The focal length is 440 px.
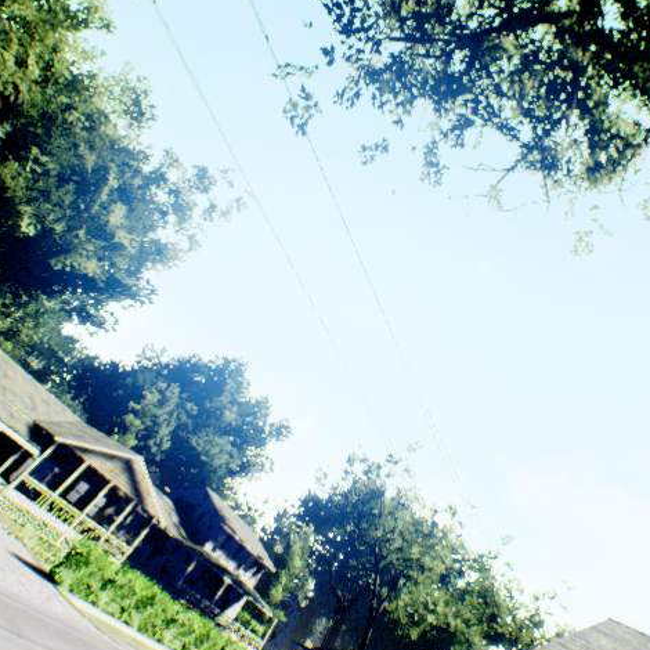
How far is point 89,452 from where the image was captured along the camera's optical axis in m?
31.0

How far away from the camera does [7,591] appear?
15.8m

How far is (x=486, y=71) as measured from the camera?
10.1 m

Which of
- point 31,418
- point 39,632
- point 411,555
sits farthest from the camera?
point 411,555

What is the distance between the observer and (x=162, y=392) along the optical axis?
67.2 metres

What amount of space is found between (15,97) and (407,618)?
173 ft

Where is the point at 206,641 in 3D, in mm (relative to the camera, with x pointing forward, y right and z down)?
(27295, -6658, 18017)

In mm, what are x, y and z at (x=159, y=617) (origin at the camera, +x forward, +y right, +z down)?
(24645, -8430, 15005)

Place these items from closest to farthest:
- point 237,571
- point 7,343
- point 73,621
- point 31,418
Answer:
1. point 73,621
2. point 31,418
3. point 237,571
4. point 7,343

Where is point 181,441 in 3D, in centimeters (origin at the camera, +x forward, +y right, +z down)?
(6789, -2074, 1684)

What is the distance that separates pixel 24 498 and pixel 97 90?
2389 cm

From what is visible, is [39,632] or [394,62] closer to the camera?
[394,62]

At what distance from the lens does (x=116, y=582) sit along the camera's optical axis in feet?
75.0

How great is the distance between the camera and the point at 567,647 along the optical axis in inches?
178

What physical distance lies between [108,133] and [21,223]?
690 centimetres

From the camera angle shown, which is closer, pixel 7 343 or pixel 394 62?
pixel 394 62

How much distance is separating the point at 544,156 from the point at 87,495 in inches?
1533

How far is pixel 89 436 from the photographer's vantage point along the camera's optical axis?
3330 cm

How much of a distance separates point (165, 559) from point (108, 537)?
14335 millimetres

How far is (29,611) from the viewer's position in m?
15.5

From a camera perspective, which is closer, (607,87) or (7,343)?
(607,87)

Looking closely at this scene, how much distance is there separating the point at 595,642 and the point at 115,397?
229 ft

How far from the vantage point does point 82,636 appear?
17.0 m
